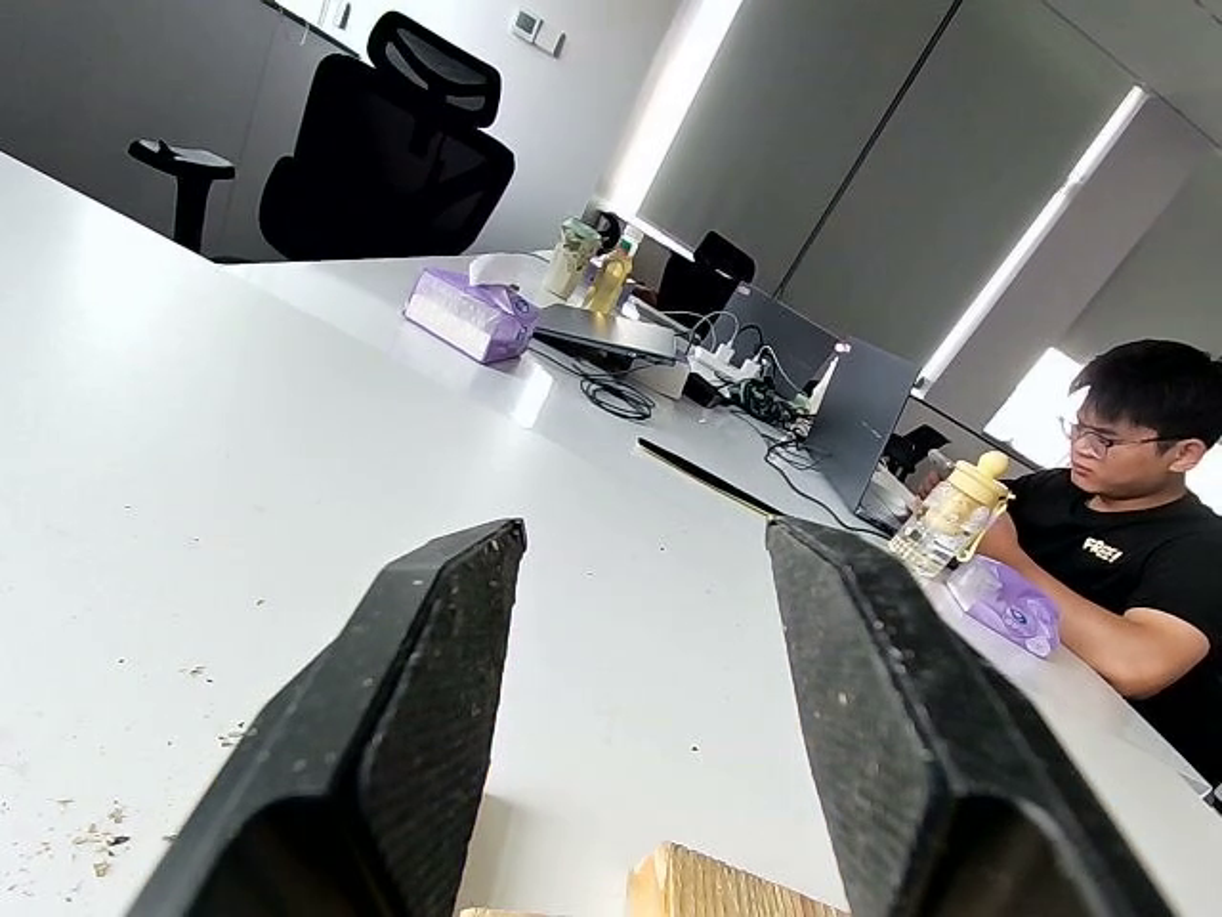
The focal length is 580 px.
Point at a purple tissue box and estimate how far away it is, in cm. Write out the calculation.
Position in the image: (485, 323)
Edge pixels: (418, 281), (527, 343)
Size in pixels = √((527 − 418)² + (343 − 281)²) = 125 px
True size ≈ 12.9 cm
Distance = focal length × true size / size in pixels = 580 × 12.9 / 125 = 59.9 cm
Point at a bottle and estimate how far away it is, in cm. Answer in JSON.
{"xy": [944, 533], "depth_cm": 77.3}
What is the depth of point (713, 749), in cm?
29.0
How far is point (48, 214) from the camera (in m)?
0.39
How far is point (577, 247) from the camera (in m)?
1.16
